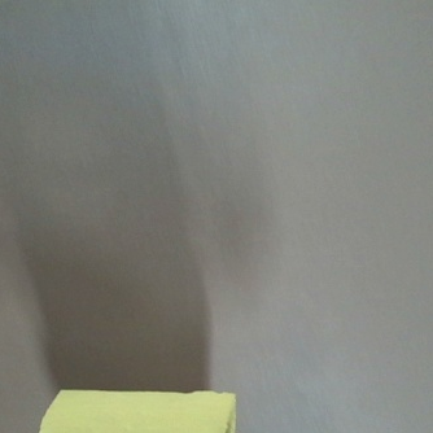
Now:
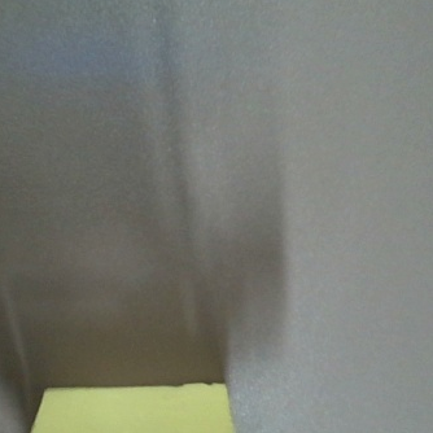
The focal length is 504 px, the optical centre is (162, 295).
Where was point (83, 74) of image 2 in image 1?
out of view
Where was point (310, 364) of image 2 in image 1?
out of view
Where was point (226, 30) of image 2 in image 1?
out of view
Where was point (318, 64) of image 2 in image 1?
out of view
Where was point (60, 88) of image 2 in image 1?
out of view
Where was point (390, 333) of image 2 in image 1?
out of view
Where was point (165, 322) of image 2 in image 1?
out of view
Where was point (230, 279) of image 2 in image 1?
out of view
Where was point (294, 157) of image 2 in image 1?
out of view
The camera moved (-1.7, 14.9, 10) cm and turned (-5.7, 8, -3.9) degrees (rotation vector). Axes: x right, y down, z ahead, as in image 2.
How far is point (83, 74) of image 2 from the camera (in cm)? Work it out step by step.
In image 1: out of view, so can't triangulate
Depth ≈ 14.9 cm
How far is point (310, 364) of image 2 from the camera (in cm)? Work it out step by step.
In image 1: out of view, so can't triangulate
Depth ≈ 17.8 cm
